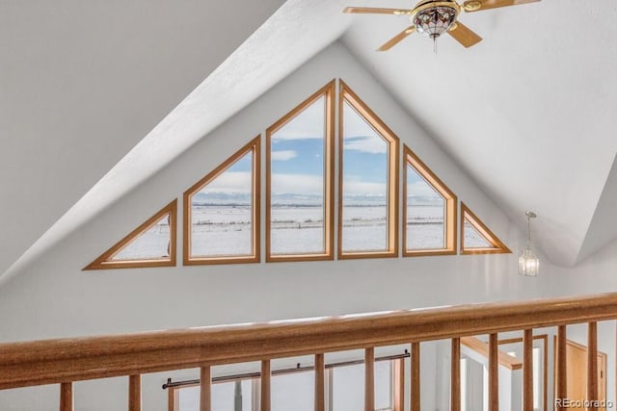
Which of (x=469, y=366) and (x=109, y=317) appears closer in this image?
(x=109, y=317)

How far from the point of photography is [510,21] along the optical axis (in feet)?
9.97

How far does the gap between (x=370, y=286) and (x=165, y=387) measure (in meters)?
2.41

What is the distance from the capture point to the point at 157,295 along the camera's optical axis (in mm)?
4152

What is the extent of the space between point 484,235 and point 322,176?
91.5 inches

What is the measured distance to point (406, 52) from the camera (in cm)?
404

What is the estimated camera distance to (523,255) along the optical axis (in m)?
5.29

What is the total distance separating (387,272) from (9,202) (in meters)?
3.84

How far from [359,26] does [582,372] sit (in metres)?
4.44

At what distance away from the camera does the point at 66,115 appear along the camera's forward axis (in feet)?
5.91

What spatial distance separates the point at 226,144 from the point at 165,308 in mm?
1781

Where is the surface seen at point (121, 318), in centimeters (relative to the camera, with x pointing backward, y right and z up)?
(-406, -183, -111)

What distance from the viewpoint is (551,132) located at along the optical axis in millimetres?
3643

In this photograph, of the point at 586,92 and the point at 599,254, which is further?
the point at 599,254

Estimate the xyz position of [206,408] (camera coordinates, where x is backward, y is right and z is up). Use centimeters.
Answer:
(-81, -20, -40)

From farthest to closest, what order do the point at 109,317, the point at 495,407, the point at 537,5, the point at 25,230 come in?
the point at 109,317, the point at 537,5, the point at 25,230, the point at 495,407

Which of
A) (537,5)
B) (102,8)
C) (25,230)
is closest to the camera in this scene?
(102,8)

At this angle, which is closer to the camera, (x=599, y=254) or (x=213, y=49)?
(x=213, y=49)

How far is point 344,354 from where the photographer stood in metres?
4.46

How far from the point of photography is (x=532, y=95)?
11.3 ft

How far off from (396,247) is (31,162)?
12.8 ft

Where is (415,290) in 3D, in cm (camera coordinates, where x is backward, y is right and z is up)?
(-501, 129, -103)

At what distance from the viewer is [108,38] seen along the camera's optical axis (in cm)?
169
